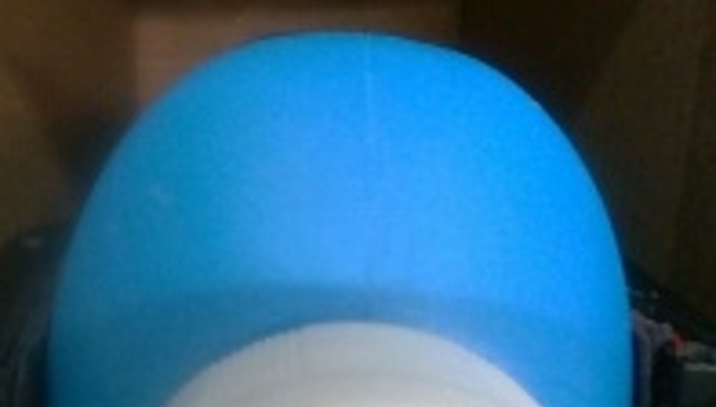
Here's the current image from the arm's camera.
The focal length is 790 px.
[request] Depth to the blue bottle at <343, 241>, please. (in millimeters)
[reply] The blue bottle at <343, 241> has a depth from the camera of 70 mm.
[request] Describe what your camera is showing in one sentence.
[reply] A smooth, rounded blue object that looks like a plastic bottle, with a white part at the bottom of the view, is seen close up against a brown background.
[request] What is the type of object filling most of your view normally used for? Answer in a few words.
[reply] Probably holding liquid
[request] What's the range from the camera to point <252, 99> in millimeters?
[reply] The estimated depth of point <252, 99> from the camera is 75 mm.
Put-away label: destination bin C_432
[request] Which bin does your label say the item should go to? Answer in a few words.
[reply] Bin C_432
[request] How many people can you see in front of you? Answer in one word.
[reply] Zero
